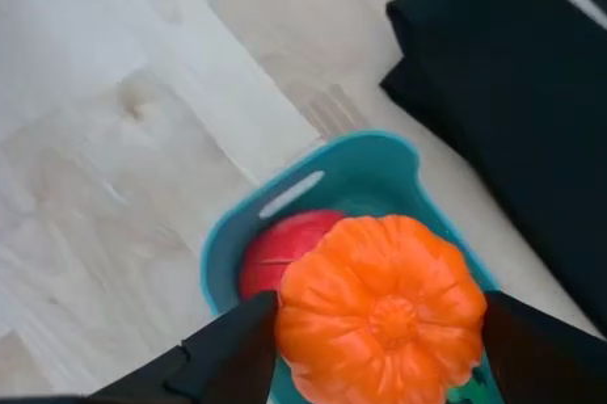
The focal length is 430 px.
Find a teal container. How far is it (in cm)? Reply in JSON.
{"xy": [357, 177], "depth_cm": 20.2}
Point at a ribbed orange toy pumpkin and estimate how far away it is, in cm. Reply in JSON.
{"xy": [383, 303], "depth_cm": 9.7}
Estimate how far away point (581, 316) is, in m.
0.232
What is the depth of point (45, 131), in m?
0.235
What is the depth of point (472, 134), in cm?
22.6
